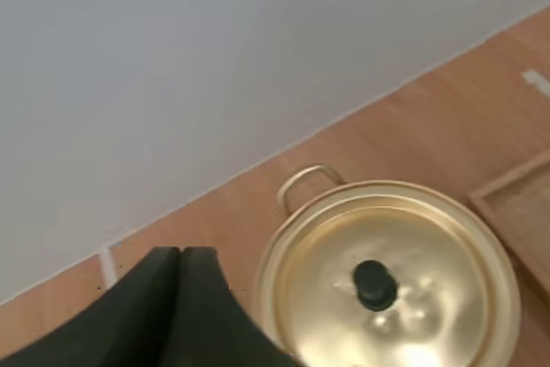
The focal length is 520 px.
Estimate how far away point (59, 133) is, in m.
0.422
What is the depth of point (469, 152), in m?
0.465
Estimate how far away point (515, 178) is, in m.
0.411
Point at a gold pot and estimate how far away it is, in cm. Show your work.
Location: (390, 300)
Endpoints: (258, 278), (515, 342)
Apparent size = sqrt((515 - 258)^2 + (342 - 278)^2) = 265 px
Real size ≈ 16.6 cm
Distance from the camera = focal length * real size / apparent size = 520 * 16.6 / 265 = 32.6 cm
